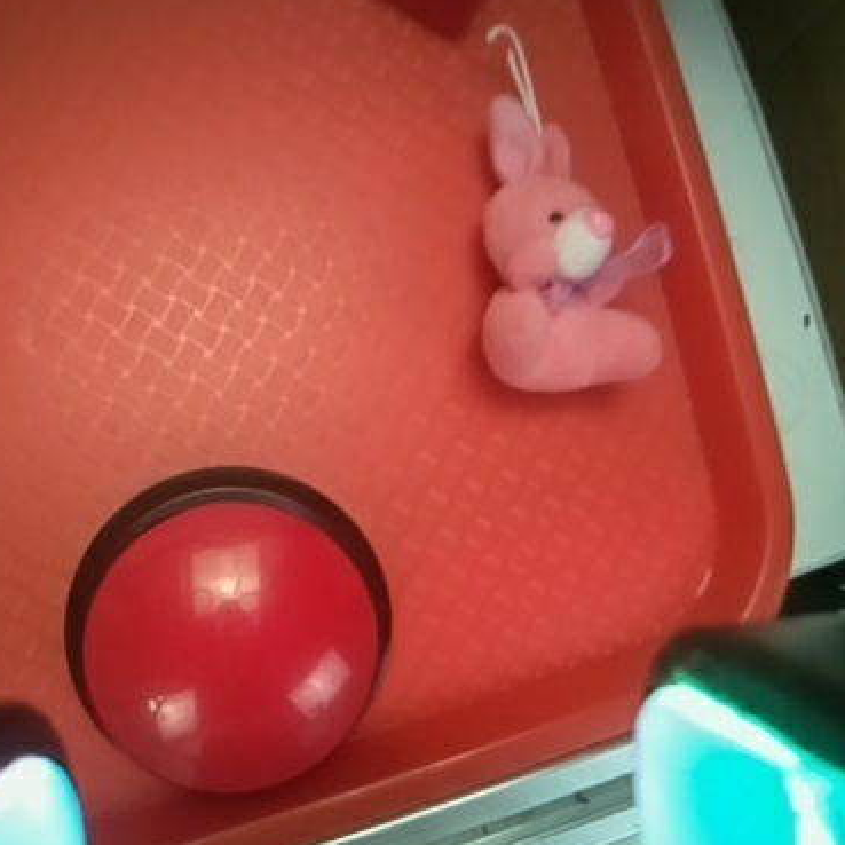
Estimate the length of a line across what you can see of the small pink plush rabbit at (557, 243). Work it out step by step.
True size: about 5.0 cm
Endpoints: (486, 243), (669, 243)
Size in pixels = 669 - 486 = 183 px
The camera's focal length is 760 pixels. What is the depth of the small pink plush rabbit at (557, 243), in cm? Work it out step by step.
Depth = focal length * true size / size in pixels = 760 * 5.0 / 183 = 20.8 cm
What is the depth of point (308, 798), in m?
0.208
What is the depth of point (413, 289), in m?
0.228
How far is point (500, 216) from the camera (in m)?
0.213
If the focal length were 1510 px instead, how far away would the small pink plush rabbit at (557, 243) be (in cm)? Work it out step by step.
Depth = focal length * true size / size in pixels = 1510 * 5.0 / 183 = 41.3 cm
